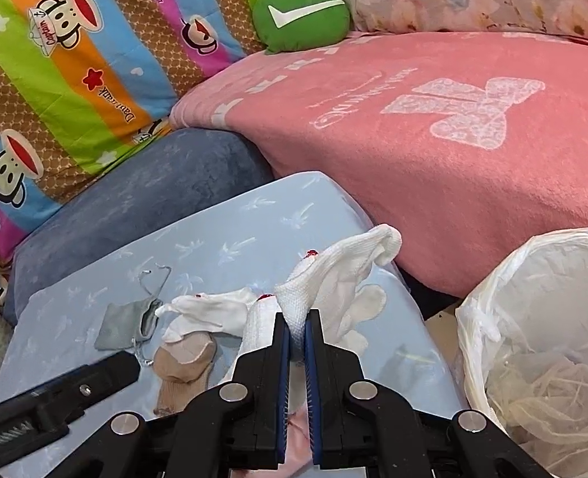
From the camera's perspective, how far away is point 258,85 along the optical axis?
34.26 inches

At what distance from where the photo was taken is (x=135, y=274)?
481 millimetres

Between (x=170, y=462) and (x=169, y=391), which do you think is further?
(x=169, y=391)

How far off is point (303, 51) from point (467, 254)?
0.920m

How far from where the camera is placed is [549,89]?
1.373ft

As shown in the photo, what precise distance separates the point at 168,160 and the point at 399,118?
0.616m

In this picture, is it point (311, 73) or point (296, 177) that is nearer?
point (296, 177)

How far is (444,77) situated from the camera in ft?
1.836

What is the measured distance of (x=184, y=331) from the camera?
1.048 feet

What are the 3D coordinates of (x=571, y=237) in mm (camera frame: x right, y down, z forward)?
(269, -2, 259)

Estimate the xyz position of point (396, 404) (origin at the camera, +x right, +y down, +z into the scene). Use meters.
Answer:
(0.024, 0.038, 0.072)

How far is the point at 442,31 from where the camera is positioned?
2.870ft

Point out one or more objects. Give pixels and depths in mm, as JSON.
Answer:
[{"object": "striped monkey-print pillow", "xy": [32, 32], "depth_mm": 617}, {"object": "green round cushion", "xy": [302, 15], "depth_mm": 1041}, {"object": "pink blanket", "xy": [520, 133], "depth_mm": 364}, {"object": "white bag", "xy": [582, 369], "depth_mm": 292}, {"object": "white glove", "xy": [341, 268], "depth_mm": 151}]

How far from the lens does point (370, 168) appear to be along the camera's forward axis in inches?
19.32

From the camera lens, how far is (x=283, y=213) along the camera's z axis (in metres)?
0.472

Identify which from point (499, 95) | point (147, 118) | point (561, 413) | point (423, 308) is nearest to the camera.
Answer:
point (561, 413)

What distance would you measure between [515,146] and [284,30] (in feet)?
3.293

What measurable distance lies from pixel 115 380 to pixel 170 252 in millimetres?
360
